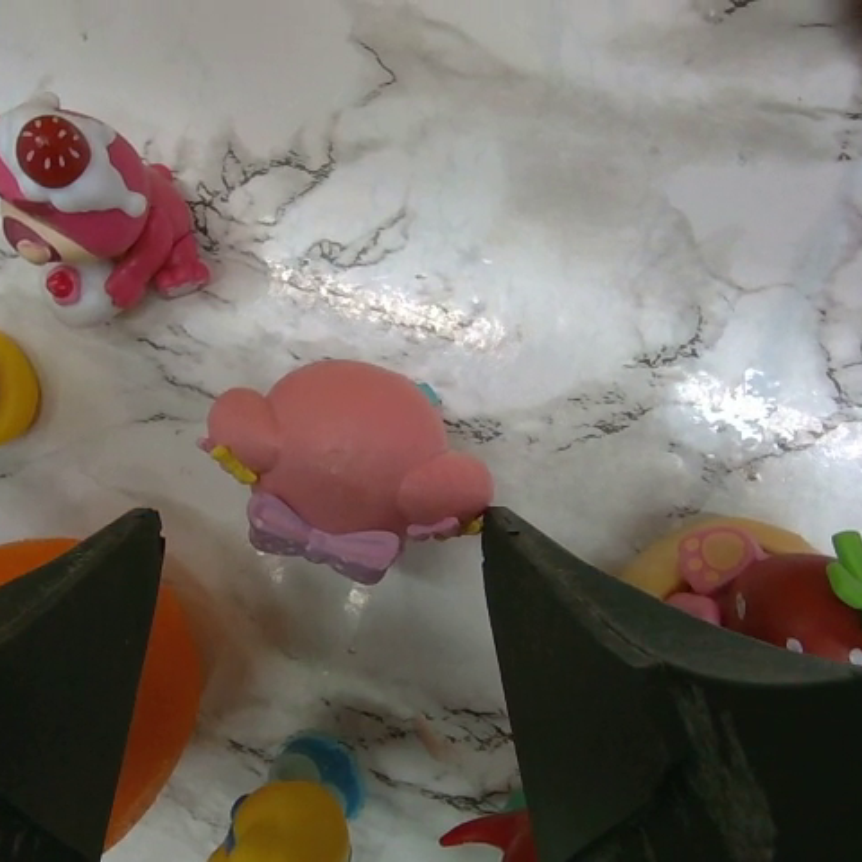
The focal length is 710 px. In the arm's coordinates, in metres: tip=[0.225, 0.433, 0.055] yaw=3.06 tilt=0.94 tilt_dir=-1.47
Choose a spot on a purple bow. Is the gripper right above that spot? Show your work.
Purple bow: pixel (325, 537)
Going straight down, the gripper lands at: (319, 528)
Offset right in the image: about 0.005 m
Offset up in the image: about -0.001 m
Image right, in the arm's axes = (cos(yaw), sin(yaw)) = (cos(3.06), sin(3.06)) = (-0.997, 0.082)
Image up, in the arm's axes = (-sin(yaw), cos(yaw)) = (-0.082, -0.997)
Move = offset right * image right + offset up * image up = 0.005 * (-0.997, 0.082) + (-0.001) * (-0.082, -0.997) = (-0.005, 0.001) m
Goal = tip + move = (0.225, 0.433) + (-0.005, 0.001) = (0.220, 0.434) m
Distance to move = sqrt((-0.005)^2 + 0.001^2) = 0.005 m
Lined up (within 0.02 m)? 0.005 < 0.02, so yes
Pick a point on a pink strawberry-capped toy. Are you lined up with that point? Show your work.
Pink strawberry-capped toy: pixel (83, 207)
Going straight down, the gripper lands at: (319, 528)
Offset right in the image: about -0.045 m
Offset up in the image: about 0.067 m
Image right, in the arm's axes = (cos(yaw), sin(yaw)) = (cos(3.06), sin(3.06)) = (-0.997, 0.082)
Image up, in the arm's axes = (-sin(yaw), cos(yaw)) = (-0.082, -0.997)
Move = offset right * image right + offset up * image up = -0.045 * (-0.997, 0.082) + 0.067 * (-0.082, -0.997) = (0.039, -0.070) m
Goal = tip + move = (0.225, 0.433) + (0.039, -0.070) = (0.264, 0.363) m
Distance to move = sqrt(0.039^2 + (-0.070)^2) = 0.080 m
Lined up (within 0.02 m)? 0.080 >= 0.02, so no
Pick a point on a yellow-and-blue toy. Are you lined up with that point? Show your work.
Yellow-and-blue toy: pixel (299, 807)
Going straight down, the gripper lands at: (319, 528)
Offset right in the image: about -0.005 m
Offset up in the image: about -0.061 m
Image right, in the arm's axes = (cos(yaw), sin(yaw)) = (cos(3.06), sin(3.06)) = (-0.997, 0.082)
Image up, in the arm's axes = (-sin(yaw), cos(yaw)) = (-0.082, -0.997)
Move = offset right * image right + offset up * image up = -0.005 * (-0.997, 0.082) + (-0.061) * (-0.082, -0.997) = (0.010, 0.060) m
Goal = tip + move = (0.225, 0.433) + (0.010, 0.060) = (0.235, 0.493) m
Distance to move = sqrt(0.010^2 + 0.060^2) = 0.061 m
Lined up (within 0.02 m)? 0.061 >= 0.02, so no
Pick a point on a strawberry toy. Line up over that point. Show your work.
Strawberry toy: pixel (774, 584)
Going straight down, the gripper lands at: (319, 528)
Offset right in the image: about 0.086 m
Offset up in the image: about -0.009 m
Image right, in the arm's axes = (cos(yaw), sin(yaw)) = (cos(3.06), sin(3.06)) = (-0.997, 0.082)
Image up, in the arm's axes = (-sin(yaw), cos(yaw)) = (-0.082, -0.997)
Move = offset right * image right + offset up * image up = 0.086 * (-0.997, 0.082) + (-0.009) * (-0.082, -0.997) = (-0.085, 0.016) m
Goal = tip + move = (0.225, 0.433) + (-0.085, 0.016) = (0.140, 0.449) m
Distance to move = sqrt((-0.085)^2 + 0.016^2) = 0.086 m
Lined up before moving (within 0.02 m)? 0.086 >= 0.02, so no
